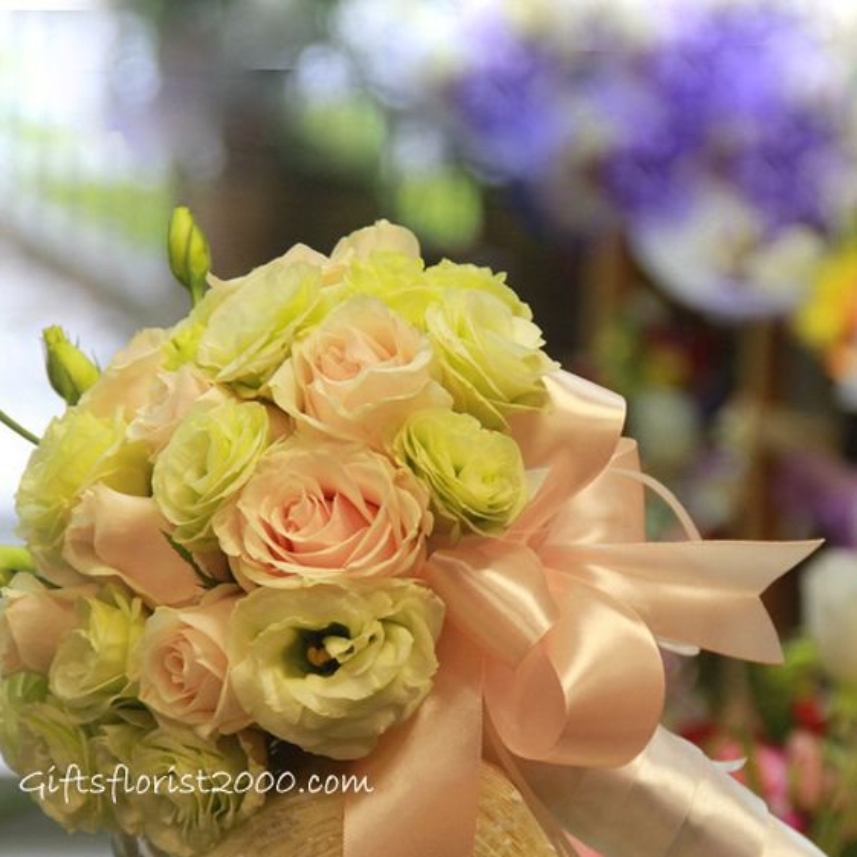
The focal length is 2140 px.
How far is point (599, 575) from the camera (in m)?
0.671
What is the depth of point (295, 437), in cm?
61.6
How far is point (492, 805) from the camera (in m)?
0.636
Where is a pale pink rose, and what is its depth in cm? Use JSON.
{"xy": [324, 517], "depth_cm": 60.4}
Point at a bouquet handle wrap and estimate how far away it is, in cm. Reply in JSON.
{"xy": [698, 840], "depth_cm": 68.1}
